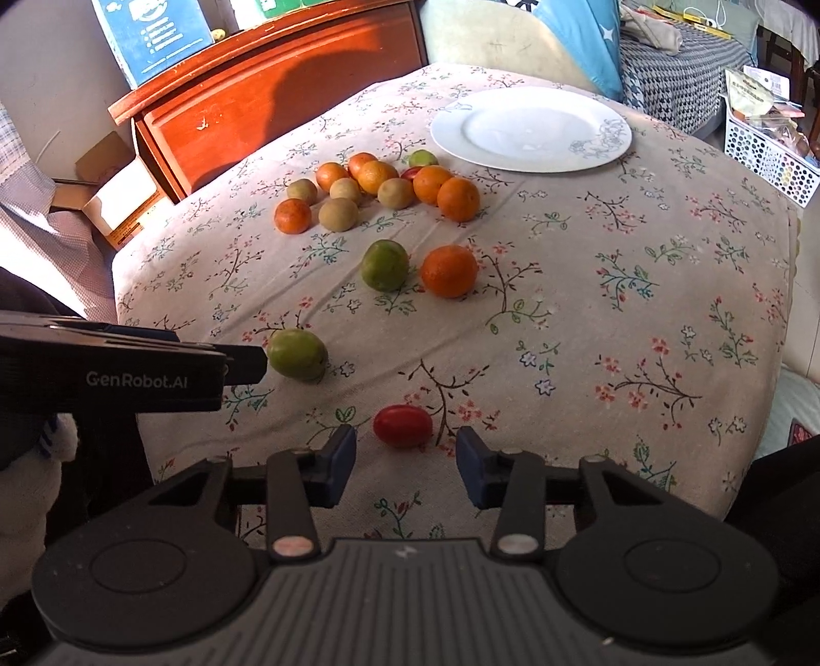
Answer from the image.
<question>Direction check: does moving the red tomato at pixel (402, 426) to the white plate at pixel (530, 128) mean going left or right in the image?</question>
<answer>Right</answer>
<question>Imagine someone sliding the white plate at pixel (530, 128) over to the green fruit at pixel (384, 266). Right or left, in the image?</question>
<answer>Left</answer>
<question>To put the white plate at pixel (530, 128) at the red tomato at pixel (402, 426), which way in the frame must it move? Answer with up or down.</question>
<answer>Down</answer>
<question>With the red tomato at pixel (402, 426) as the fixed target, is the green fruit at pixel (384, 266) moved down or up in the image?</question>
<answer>Down</answer>
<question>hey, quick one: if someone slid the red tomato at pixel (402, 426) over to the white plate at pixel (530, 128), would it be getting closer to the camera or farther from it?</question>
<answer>Farther</answer>
